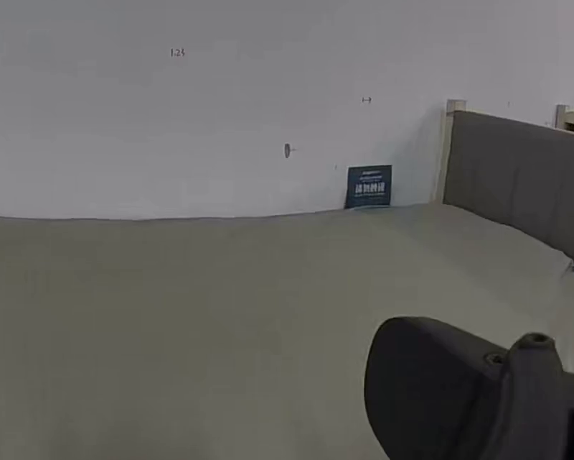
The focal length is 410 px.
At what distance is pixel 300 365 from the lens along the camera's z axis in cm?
61.0

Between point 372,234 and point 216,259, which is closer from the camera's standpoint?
point 216,259

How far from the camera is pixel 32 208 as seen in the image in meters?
1.001

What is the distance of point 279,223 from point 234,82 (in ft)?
1.358

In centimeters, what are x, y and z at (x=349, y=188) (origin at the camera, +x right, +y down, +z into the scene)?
(20.4, -12.7, 134.7)

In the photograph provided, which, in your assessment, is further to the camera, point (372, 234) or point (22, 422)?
point (372, 234)

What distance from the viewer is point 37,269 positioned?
72.6cm

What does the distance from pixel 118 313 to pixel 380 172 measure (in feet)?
3.237

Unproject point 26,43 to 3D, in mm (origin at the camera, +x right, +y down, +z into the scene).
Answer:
(-670, -479, 828)

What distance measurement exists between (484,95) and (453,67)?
208mm

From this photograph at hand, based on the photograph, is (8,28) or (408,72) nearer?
(8,28)

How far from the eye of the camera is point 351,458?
0.460 meters

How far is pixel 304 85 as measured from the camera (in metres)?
1.163

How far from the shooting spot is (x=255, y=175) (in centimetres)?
120.6

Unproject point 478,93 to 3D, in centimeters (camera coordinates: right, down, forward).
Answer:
(76.5, -45.5, 143.9)

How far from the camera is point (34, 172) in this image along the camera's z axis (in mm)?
965

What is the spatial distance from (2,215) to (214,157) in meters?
0.652

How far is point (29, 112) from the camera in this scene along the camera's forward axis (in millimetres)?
900

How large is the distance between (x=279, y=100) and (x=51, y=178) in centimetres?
69.8

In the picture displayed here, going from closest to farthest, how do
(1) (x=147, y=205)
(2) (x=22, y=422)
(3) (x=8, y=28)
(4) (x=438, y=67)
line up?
(2) (x=22, y=422), (3) (x=8, y=28), (1) (x=147, y=205), (4) (x=438, y=67)

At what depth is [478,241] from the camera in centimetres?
105.3

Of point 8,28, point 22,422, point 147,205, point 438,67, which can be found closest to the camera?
point 22,422

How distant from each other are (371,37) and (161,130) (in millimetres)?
718
